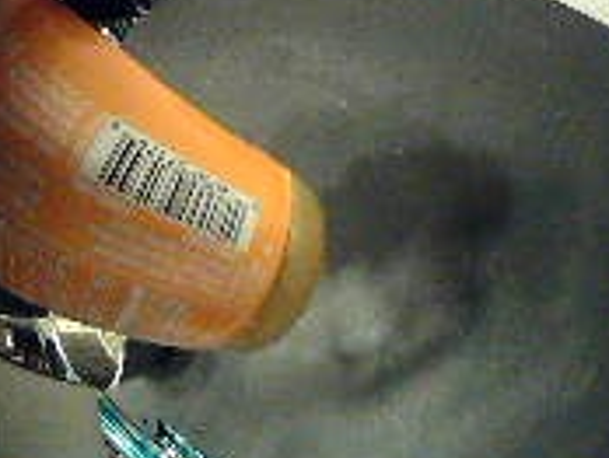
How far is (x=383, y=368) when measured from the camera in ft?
0.732

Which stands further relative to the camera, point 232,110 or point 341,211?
point 232,110

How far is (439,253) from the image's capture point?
0.228 m

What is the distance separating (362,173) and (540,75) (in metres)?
0.291

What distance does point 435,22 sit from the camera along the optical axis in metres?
0.283

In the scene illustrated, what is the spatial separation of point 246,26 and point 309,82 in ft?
0.661

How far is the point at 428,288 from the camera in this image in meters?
0.225

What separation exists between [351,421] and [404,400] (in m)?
0.053

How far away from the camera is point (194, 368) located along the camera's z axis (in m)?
0.271

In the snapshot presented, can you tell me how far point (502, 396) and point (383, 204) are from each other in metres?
0.225

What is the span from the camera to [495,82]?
0.241 meters

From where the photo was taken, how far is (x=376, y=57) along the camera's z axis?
29.3 centimetres

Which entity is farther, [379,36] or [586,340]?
[379,36]

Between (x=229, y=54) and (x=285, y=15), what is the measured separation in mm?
115

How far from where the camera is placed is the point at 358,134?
27.5 centimetres

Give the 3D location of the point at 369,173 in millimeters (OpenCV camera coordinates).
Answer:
(66, -57, 263)

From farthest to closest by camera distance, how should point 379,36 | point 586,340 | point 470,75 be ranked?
point 379,36, point 470,75, point 586,340

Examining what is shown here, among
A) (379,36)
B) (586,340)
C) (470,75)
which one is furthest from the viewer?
(379,36)

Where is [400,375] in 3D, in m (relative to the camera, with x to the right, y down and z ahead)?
(0.080, 0.137, 0.218)

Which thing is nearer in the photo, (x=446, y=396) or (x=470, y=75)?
(x=446, y=396)

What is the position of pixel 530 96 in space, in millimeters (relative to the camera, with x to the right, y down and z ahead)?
(275, -161, 225)

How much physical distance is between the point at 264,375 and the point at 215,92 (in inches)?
14.15

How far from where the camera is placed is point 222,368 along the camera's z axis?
26.4 centimetres
